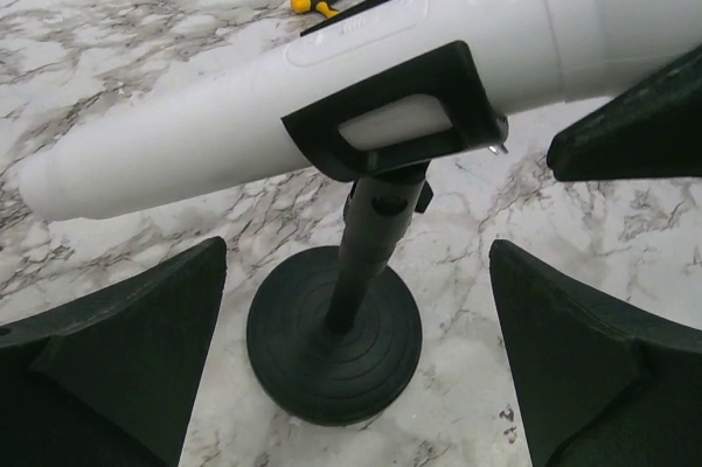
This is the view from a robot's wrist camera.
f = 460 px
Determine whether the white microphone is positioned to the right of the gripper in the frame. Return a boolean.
true

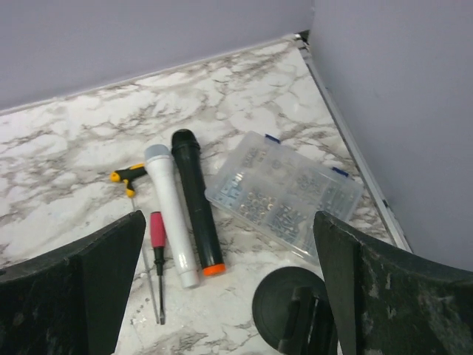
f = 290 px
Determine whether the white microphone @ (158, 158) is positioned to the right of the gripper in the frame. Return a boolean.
false

